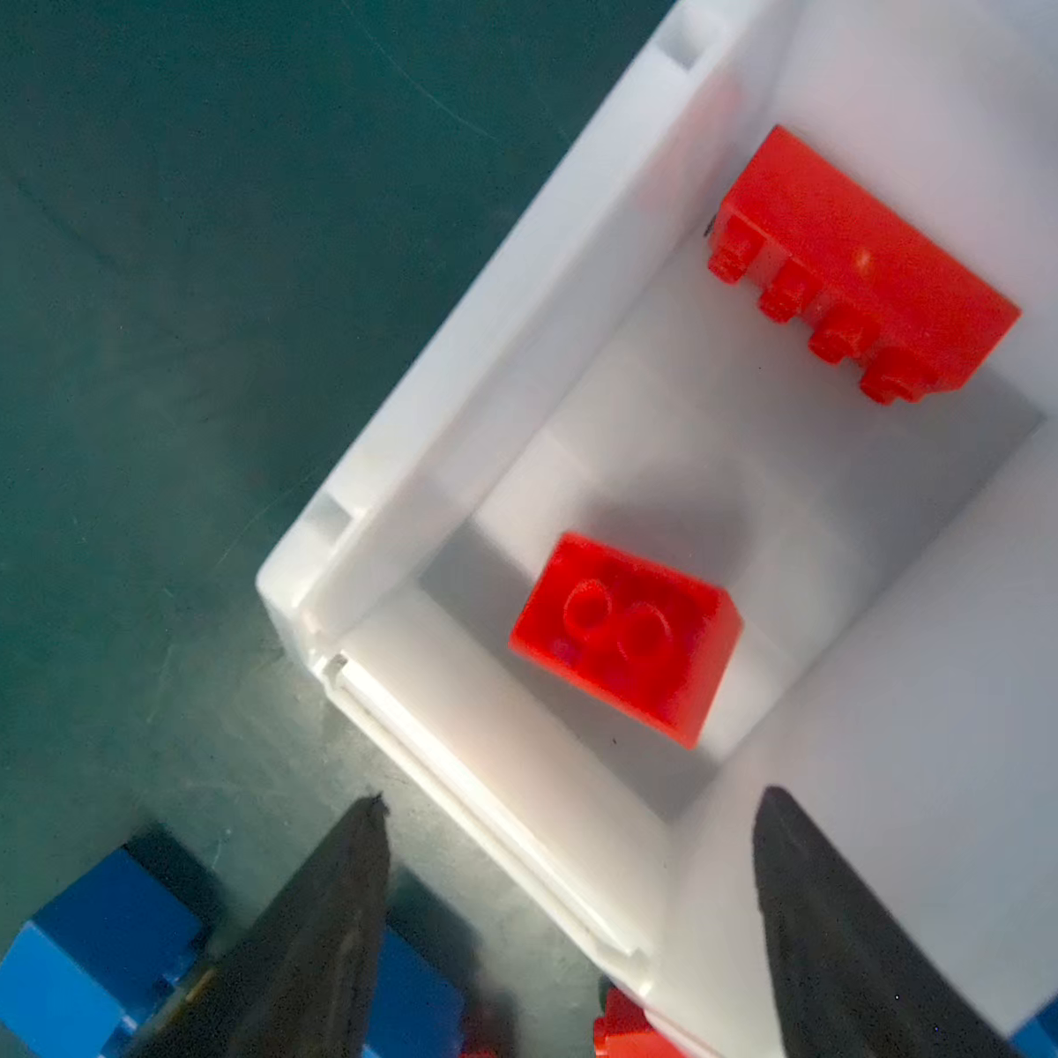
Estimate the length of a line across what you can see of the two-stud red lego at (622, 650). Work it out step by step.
Physical size ~ 3.1 cm
Opposite edges: (597, 698), (667, 567)
Size in the image = sqrt((667 - 597)**2 + (698 - 567)**2) = 149 px
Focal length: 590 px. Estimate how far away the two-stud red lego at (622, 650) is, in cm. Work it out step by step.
Distance = focal length * physical size / size in the image = 590 * 3.1 / 149 = 12.3 cm
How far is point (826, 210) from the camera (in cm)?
12.9
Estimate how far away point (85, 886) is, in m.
0.19
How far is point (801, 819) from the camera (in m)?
0.08
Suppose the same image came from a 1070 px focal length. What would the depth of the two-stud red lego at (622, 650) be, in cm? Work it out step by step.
Distance = focal length * physical size / size in the image = 1070 * 3.1 / 149 = 22.3 cm
